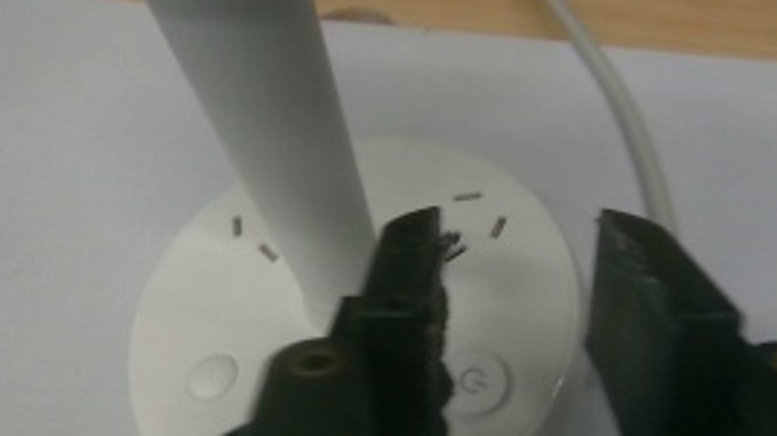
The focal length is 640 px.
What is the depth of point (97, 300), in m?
0.206
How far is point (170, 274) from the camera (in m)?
0.174
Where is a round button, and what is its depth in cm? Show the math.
Location: (475, 367)
Endpoints: (477, 350), (477, 414)
Apparent size = 414 - 350 = 64 px
Physical size: about 1.5 cm
Depth = focal length * physical size / apparent size = 640 * 1.5 / 64 = 15.0 cm
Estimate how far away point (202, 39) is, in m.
0.092
